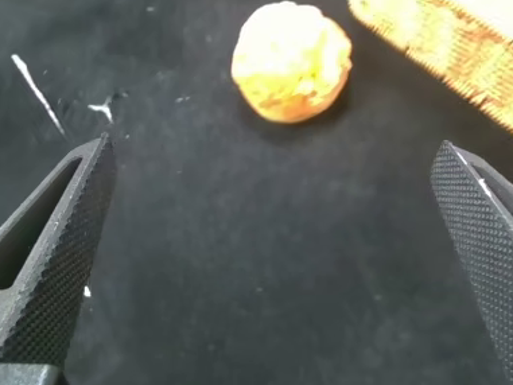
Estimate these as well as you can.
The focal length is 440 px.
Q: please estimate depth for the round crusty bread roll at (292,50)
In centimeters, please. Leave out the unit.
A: 27.2
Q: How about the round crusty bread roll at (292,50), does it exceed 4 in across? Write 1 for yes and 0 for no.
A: 0
